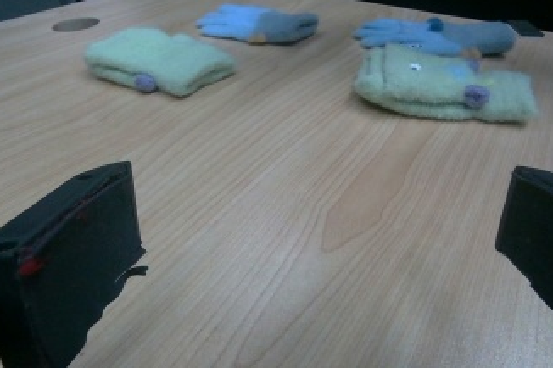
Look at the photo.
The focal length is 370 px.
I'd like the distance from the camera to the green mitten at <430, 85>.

around 23.6 centimetres

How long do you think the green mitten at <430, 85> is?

around 11.3 centimetres

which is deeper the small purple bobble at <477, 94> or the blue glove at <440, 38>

the blue glove

